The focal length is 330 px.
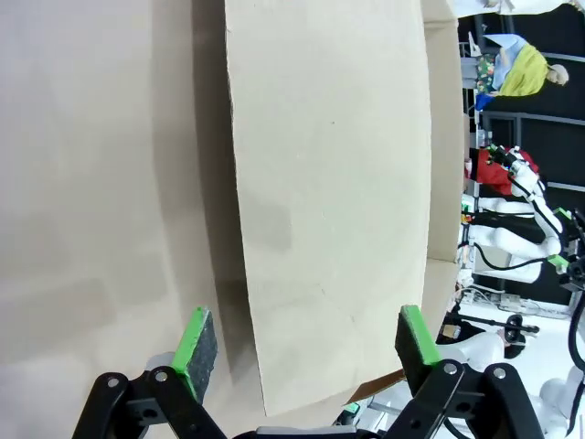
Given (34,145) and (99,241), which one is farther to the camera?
(99,241)

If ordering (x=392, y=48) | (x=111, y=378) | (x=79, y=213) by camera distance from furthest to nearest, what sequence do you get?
(x=392, y=48)
(x=79, y=213)
(x=111, y=378)

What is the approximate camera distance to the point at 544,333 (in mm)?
3387

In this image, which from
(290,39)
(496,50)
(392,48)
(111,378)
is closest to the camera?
(111,378)

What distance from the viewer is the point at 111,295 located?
5.45 inches

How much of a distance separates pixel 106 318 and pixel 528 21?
4.804m

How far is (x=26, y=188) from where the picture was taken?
10.0cm

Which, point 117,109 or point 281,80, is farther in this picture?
point 281,80

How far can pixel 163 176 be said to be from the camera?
0.513 ft

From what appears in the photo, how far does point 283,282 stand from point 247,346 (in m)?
0.077

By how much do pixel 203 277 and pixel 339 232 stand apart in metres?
0.083

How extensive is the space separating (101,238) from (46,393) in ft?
0.264

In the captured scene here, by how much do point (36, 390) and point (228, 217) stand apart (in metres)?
0.146

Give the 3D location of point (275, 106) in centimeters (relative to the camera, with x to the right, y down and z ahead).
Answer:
(-0.8, -5.8, 15.6)

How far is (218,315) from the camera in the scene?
20.0cm

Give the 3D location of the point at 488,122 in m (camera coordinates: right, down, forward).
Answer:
(2.588, -1.348, 3.692)

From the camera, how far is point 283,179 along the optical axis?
167mm

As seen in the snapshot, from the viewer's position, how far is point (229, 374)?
21.5 cm

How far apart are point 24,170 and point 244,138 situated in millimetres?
101

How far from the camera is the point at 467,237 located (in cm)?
181.6

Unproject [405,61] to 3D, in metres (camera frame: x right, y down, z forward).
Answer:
(0.069, -0.099, 0.177)

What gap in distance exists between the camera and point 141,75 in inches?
5.33

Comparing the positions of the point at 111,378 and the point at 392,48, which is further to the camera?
the point at 392,48
